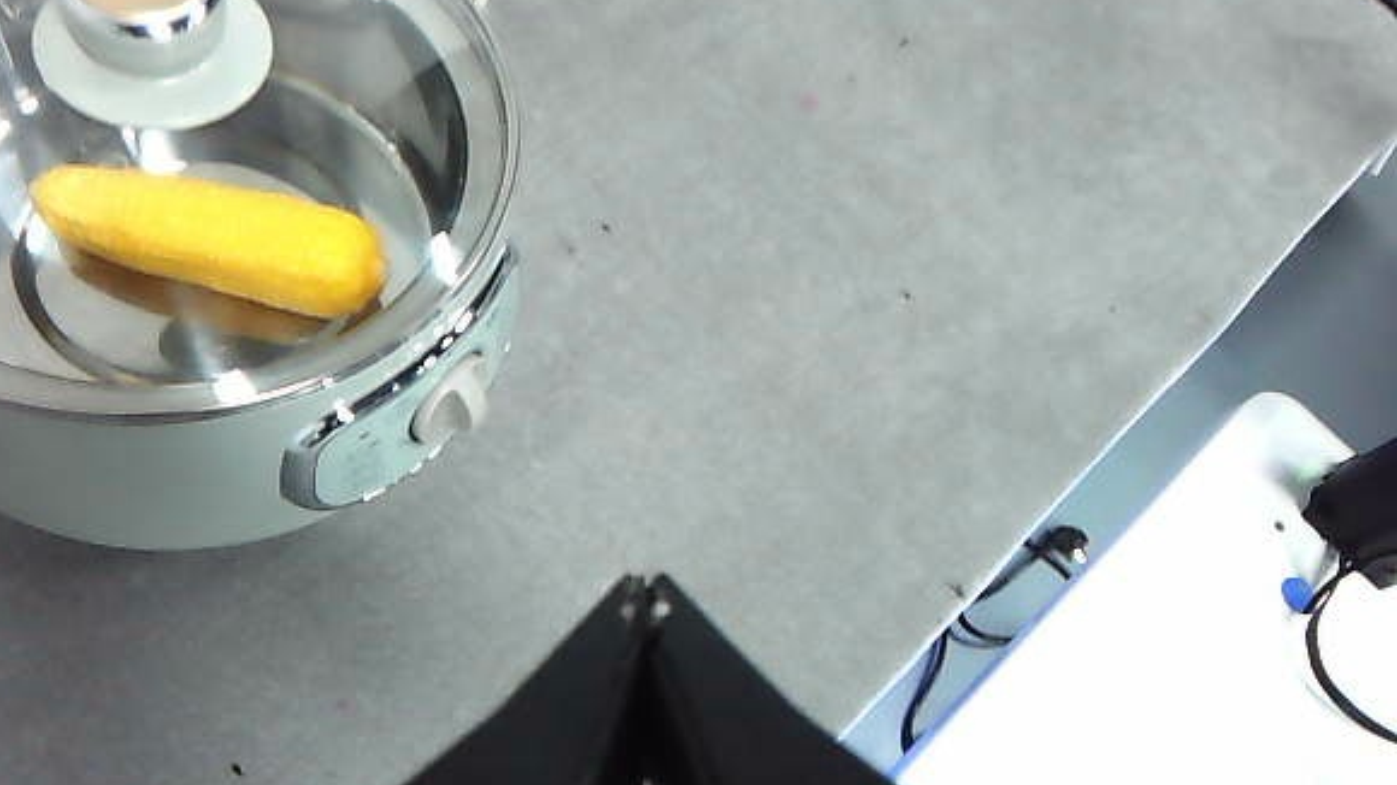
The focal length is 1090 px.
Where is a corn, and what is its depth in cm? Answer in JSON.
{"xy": [285, 251], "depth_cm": 39.9}
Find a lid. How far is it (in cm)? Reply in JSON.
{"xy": [258, 34], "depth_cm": 35.3}
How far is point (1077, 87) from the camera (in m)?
0.68
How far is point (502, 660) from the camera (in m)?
0.45
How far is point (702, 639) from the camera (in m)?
0.11
